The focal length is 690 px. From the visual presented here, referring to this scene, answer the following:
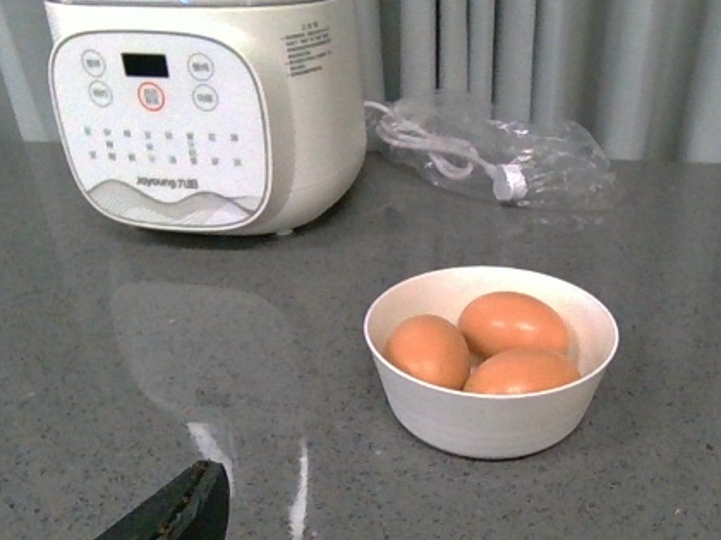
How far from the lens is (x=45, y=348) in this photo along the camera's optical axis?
16.25 inches

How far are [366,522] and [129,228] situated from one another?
380mm

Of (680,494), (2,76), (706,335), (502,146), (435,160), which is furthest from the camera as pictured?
(2,76)

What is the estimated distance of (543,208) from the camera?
0.583 m

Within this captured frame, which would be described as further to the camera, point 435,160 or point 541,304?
point 435,160

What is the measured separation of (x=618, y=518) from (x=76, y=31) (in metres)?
0.430

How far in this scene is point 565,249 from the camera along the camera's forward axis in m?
0.506

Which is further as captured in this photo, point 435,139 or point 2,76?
point 2,76

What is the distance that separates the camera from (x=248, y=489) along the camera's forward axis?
0.968ft

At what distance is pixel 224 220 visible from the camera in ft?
1.628

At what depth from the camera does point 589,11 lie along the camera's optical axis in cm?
66.2

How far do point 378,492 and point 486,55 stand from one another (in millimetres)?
509

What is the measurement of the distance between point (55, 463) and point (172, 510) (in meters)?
0.267

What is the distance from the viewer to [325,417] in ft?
1.108

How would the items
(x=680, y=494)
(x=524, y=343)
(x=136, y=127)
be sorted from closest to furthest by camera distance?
(x=680, y=494), (x=524, y=343), (x=136, y=127)

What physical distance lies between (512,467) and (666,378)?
11.5cm

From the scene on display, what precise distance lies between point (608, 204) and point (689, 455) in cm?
33.1

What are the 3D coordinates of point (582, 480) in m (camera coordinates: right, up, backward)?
(0.097, -0.093, -0.285)

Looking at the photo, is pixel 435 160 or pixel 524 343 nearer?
pixel 524 343

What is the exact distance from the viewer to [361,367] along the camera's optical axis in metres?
0.375

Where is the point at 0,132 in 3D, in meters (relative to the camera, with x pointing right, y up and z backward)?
(-0.413, 0.157, -0.854)

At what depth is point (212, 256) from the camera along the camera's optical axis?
1.707ft

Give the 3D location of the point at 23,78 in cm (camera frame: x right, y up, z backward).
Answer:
(-35.2, 20.1, -77.9)
